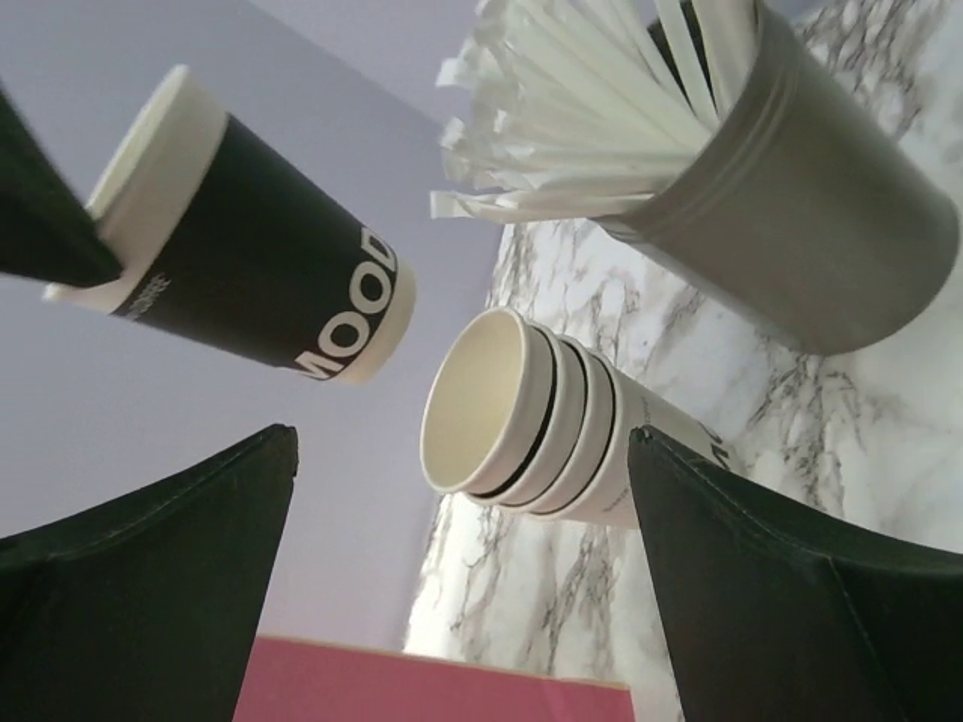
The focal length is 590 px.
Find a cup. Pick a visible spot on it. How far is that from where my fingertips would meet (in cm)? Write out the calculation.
Where the fingertips would meet: at (460, 442), depth ≈ 14.9 cm
Cup: at (246, 263), depth ≈ 19.1 cm
Ahead = object depth − fingertip depth = 19.1 − 14.9 = 4.2 cm
Right of the fingertips ≈ -7.1 cm
Down from the fingertips ≈ -5.3 cm
Straight-line distance = √(ahead² + right² + down²) = √(4.2² + (-7.1)² + (-5.3)²) = 9.8 cm
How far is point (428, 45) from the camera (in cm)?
57.7
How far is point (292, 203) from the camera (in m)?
0.201
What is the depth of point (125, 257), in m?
0.171
